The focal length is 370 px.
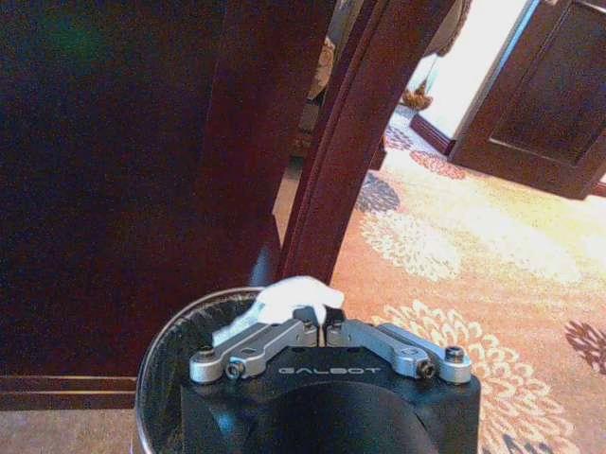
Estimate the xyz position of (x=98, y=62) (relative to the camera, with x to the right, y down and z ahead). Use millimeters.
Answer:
(-336, -278, 613)

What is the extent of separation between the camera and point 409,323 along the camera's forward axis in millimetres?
829

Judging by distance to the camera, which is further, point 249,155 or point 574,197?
point 574,197

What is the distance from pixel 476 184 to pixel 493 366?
3.833 feet

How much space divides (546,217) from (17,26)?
1.945 metres

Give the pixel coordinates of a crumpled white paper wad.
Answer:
(294, 298)

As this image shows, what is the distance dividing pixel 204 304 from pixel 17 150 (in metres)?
0.544

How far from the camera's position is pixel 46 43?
585 millimetres

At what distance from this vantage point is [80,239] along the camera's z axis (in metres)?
0.670

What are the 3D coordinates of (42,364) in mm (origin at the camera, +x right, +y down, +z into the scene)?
(-336, 177, 477)

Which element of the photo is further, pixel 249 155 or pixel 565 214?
pixel 565 214

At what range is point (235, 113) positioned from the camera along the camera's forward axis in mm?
716

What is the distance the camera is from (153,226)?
74.9 centimetres

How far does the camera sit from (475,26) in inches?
74.95

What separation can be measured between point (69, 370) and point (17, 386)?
0.060 m

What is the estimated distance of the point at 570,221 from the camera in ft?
5.700

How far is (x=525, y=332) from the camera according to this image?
92.7 centimetres

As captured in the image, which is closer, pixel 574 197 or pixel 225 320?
pixel 225 320
